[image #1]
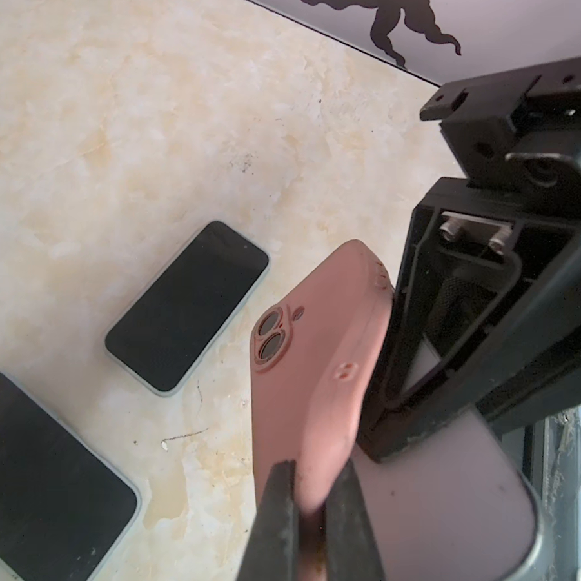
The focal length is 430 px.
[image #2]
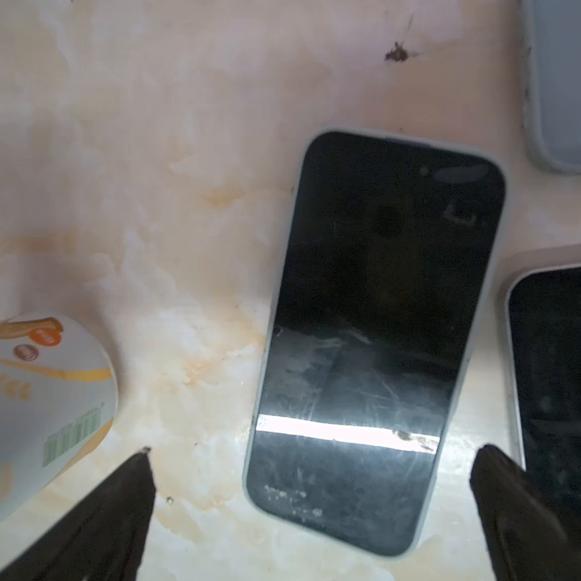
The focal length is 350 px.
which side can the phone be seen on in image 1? left
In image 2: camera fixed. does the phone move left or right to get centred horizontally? left
